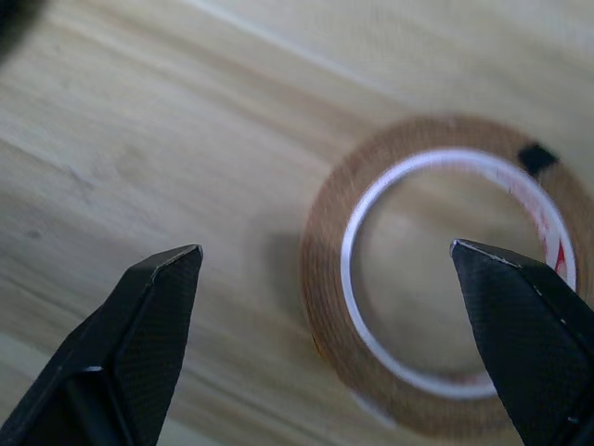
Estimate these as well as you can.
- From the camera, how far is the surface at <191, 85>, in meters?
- It's about 0.140m away.
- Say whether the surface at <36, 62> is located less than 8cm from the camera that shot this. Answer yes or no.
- no
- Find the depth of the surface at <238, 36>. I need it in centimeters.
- Depth: 14.6cm.
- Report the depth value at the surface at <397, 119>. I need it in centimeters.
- Roughly 14.2cm from the viewpoint.
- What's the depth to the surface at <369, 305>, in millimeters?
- Depth: 128mm.
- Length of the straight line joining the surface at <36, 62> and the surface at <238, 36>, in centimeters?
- It's about 7.6cm.
